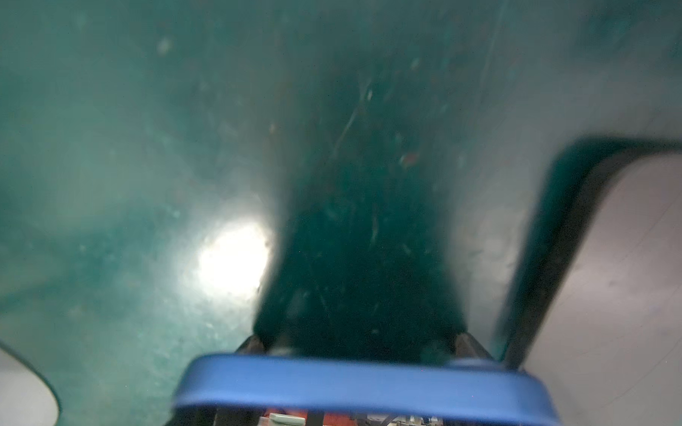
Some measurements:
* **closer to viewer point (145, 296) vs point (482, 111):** point (482, 111)
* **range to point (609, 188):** 0.059 m
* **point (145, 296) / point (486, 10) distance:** 0.127 m
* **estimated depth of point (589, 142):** 0.062 m
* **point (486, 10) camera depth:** 0.053 m
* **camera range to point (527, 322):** 0.084 m
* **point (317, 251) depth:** 0.081 m
